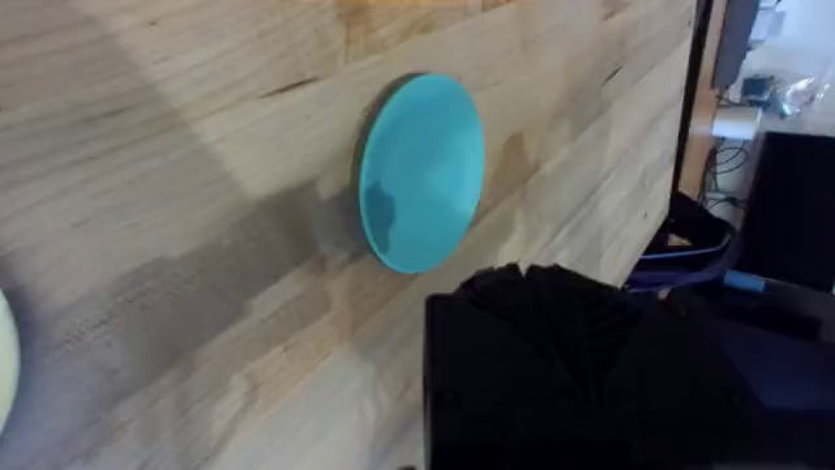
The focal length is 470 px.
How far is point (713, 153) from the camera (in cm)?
218.0
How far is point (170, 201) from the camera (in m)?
0.173
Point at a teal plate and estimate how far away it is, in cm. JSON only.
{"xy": [422, 171], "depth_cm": 27.7}
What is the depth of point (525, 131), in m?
0.374
